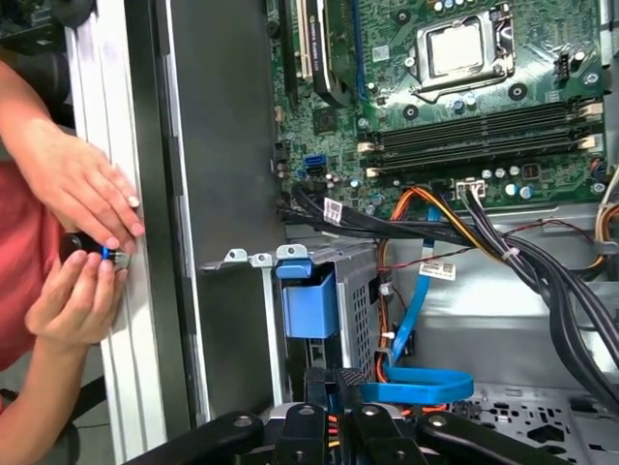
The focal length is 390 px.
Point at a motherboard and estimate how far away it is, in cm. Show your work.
Position in the image: (448, 96)
Endpoints: (275, 108), (603, 108)
Span in pixels = 603 - 275 = 328 px
Physical span: about 24.2 cm
Distance from the camera = focal length * physical span / span in pixels = 390 * 24.2 / 328 = 28.8 cm
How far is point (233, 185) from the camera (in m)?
0.27
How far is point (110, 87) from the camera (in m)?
0.46
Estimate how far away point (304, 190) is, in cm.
30.5
